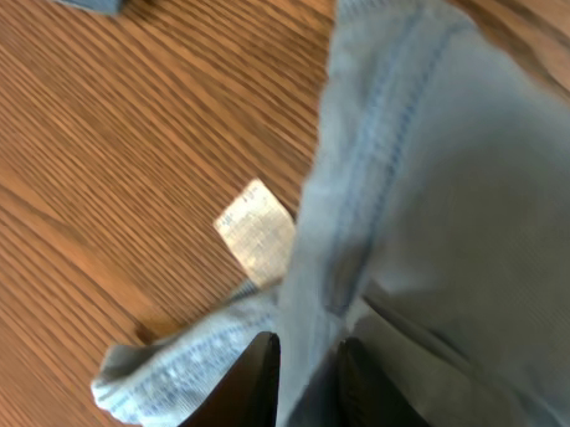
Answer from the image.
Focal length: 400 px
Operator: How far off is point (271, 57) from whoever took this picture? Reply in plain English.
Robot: Point (271, 57) has a depth from the camera of 0.128 m.
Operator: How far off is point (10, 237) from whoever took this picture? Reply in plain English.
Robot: Point (10, 237) has a depth from the camera of 0.204 m.
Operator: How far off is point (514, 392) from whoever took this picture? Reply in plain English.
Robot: Point (514, 392) has a depth from the camera of 0.110 m.
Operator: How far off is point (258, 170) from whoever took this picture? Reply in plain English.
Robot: Point (258, 170) has a depth from the camera of 0.138 m.
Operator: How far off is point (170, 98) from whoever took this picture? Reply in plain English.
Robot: Point (170, 98) has a depth from the camera of 0.148 m.
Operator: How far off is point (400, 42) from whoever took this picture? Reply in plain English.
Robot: Point (400, 42) has a depth from the camera of 0.107 m.
